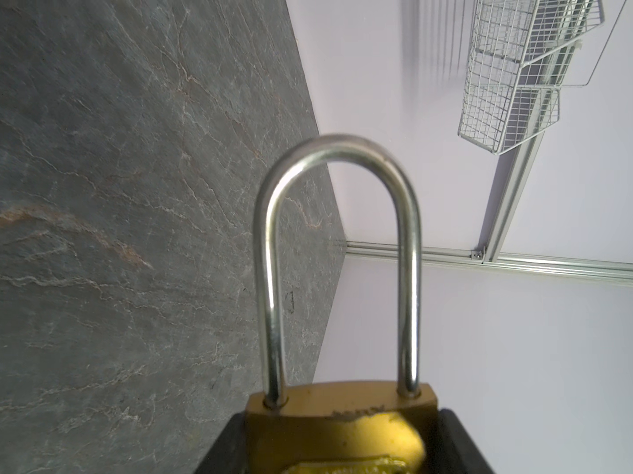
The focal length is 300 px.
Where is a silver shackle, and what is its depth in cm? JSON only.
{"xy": [343, 144], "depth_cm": 7.4}
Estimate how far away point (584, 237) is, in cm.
68.5
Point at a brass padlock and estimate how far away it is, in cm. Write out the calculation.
Pixel: (340, 467)
Opposite edges: (259, 332), (418, 333)
Size in the image = sqrt((418 - 259)^2 + (333 - 332)^2) = 159 px
Actual size: about 4.4 cm
Depth = focal length * actual size / size in the image = 300 * 4.4 / 159 = 8.3 cm
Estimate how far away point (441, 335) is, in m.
0.748
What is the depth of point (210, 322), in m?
0.337
